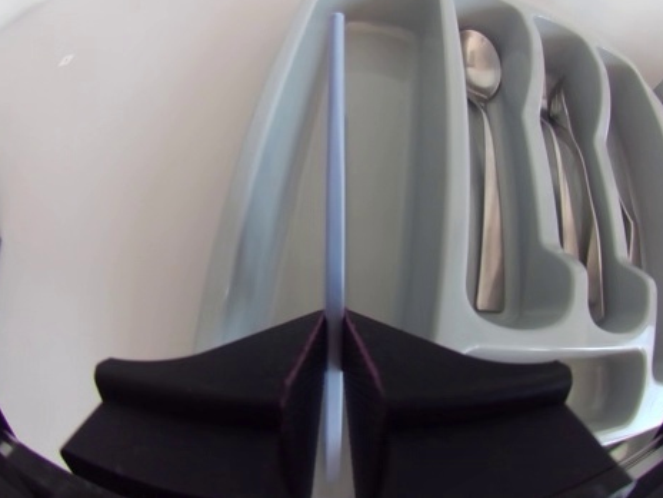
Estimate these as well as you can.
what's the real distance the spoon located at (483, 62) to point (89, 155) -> 29.2 centimetres.
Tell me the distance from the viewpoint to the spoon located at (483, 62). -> 18.3 centimetres.
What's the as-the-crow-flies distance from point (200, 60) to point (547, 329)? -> 27.9 centimetres.
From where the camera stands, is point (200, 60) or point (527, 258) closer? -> Point (527, 258).
